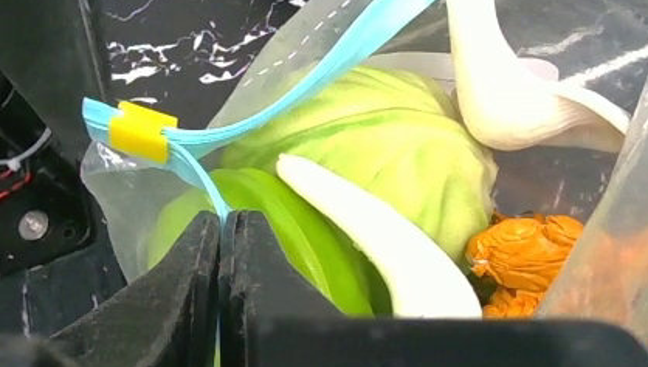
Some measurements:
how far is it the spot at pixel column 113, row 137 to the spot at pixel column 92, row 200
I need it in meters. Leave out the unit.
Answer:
0.286
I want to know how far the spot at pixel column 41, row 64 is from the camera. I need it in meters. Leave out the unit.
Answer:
0.162
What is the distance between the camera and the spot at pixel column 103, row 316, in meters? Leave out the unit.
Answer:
0.084
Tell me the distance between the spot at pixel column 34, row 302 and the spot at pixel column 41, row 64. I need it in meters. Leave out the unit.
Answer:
0.276
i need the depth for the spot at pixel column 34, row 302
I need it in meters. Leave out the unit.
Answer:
0.396
